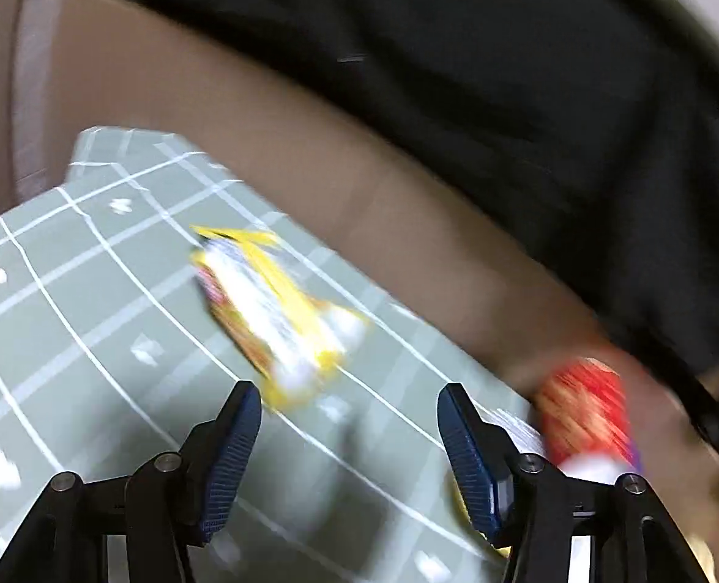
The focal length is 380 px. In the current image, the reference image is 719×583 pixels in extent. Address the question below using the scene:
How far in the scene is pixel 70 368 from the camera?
0.458ft

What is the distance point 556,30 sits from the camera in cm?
13.3

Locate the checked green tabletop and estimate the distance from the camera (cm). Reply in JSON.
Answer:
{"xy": [40, 365], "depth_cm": 13.1}

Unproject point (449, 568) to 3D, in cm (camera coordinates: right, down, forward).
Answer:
(5.1, 15.2, 16.1)

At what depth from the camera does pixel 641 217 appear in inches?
5.67

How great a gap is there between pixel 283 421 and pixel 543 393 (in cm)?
19.2

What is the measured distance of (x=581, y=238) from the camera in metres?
0.179

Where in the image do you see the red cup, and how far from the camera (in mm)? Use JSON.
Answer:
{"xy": [585, 414], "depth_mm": 206}

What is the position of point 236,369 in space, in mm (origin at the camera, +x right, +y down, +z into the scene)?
(-65, 41, 188)

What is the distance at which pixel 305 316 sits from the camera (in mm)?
190

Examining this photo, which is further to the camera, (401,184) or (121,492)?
(401,184)

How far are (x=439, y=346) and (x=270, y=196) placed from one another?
0.170 m

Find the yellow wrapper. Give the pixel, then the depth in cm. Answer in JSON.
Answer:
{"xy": [279, 313], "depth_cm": 18.3}

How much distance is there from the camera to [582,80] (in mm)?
139

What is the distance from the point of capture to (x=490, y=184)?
0.631ft

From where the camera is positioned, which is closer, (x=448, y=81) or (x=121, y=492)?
(x=121, y=492)

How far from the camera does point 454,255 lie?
0.241 meters

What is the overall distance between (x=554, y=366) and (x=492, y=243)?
10.6cm

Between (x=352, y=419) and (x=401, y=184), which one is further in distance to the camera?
(x=401, y=184)

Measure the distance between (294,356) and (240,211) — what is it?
0.139 m
